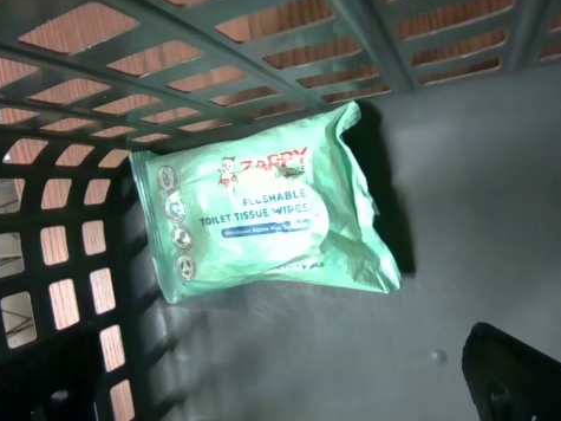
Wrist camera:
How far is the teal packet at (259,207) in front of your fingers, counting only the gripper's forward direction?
8.2 centimetres
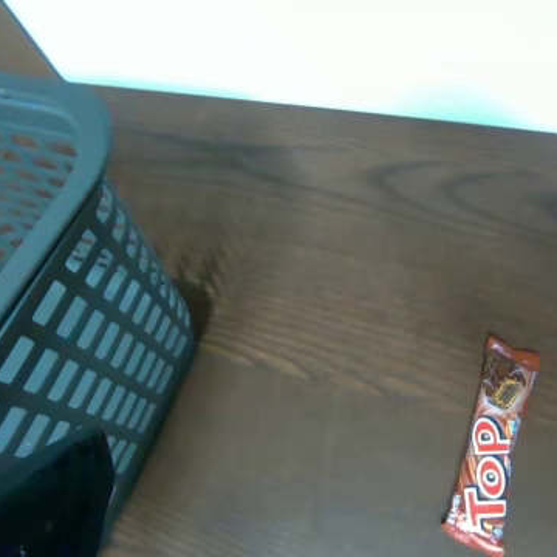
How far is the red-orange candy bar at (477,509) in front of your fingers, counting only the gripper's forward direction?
21.6 centimetres
